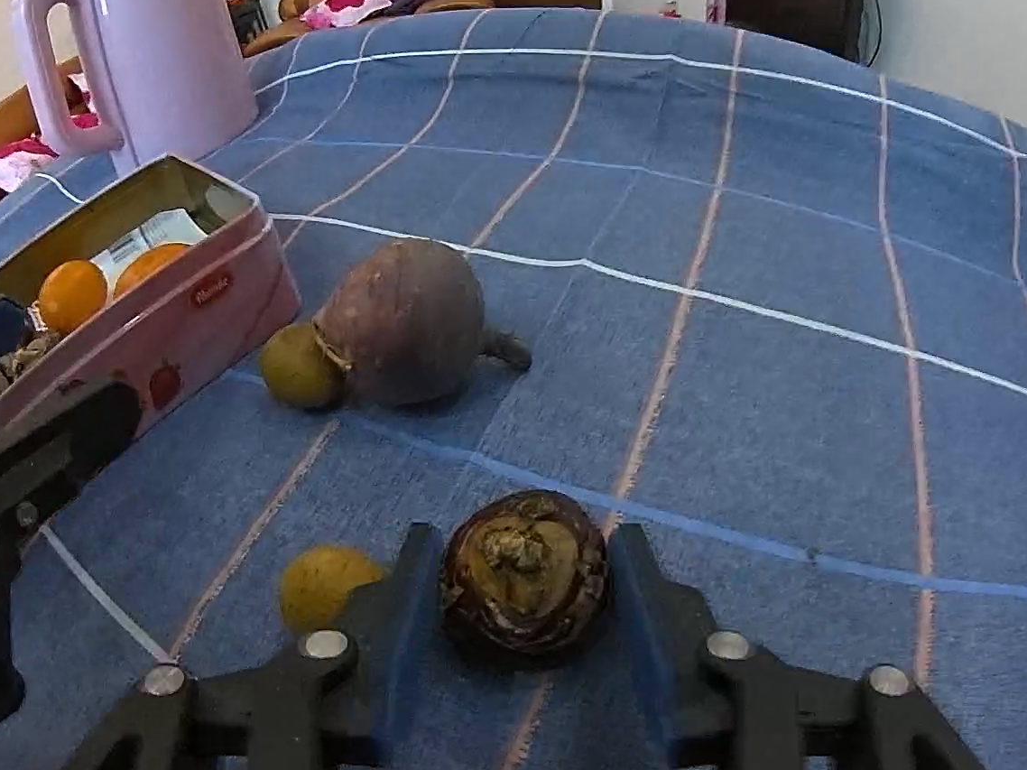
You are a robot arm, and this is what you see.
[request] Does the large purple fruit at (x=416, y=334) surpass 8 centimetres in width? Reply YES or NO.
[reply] NO
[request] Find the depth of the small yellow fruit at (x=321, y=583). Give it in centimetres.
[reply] 10.7 centimetres or so.
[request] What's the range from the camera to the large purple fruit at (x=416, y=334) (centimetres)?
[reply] Depth: 13.9 centimetres.
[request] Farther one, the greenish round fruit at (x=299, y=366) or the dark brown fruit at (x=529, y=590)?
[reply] Probably the greenish round fruit.
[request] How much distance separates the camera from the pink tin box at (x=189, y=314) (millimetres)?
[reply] The camera is 163 millimetres from the pink tin box at (x=189, y=314).
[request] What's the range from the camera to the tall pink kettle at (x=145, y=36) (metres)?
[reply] It's 0.265 metres away.
